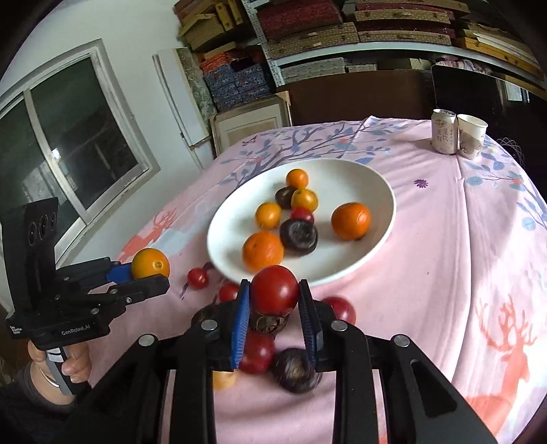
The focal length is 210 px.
Q: Let's figure out how wide the red fruit @ column 274, row 287 is. I need it in cm. Roughly is fine.
A: 3
Q: What's the camera depth reading for the dark round fruit @ column 295, row 375? I need it in cm. Roughly is fine.
A: 14
Q: Measure the straight-line distance from the red fruit @ column 274, row 287 to the dark round fruit @ column 295, row 375. I need it in cm. Roughly is fine.
A: 9
